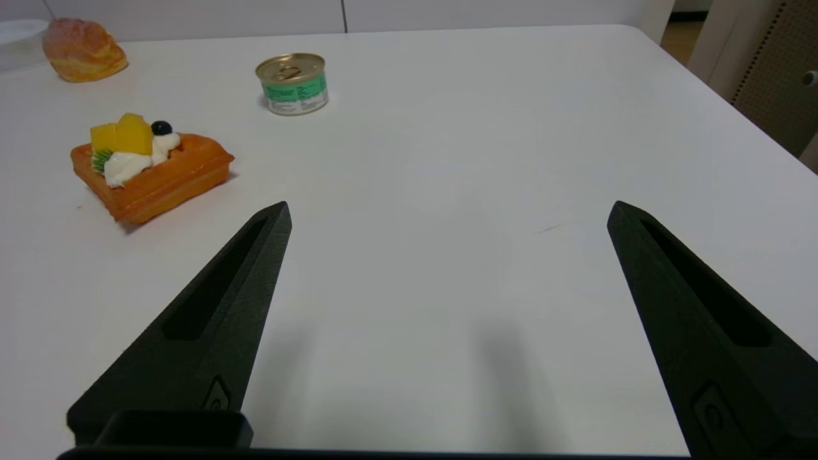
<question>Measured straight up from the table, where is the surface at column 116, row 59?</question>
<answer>0.6 inches</answer>
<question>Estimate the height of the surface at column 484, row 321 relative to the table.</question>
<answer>0.0 inches</answer>
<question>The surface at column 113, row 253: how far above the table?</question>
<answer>0.0 inches</answer>
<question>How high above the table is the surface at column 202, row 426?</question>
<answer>5.1 inches</answer>
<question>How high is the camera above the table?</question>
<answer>7.4 inches</answer>
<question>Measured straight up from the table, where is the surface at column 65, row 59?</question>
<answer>1.2 inches</answer>
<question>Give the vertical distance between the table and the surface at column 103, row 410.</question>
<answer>5.1 inches</answer>
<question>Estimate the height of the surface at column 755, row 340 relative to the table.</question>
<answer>4.8 inches</answer>
